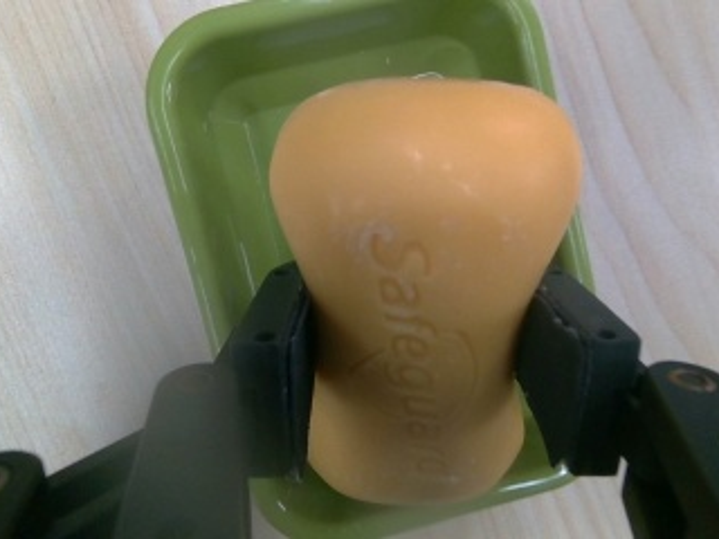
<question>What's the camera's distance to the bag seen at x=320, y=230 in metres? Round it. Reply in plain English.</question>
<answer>I can't spot any bag.</answer>
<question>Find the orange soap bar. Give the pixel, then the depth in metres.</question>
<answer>x=425, y=259, 0.07 metres</answer>
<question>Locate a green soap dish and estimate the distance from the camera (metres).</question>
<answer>x=201, y=135, 0.12 metres</answer>
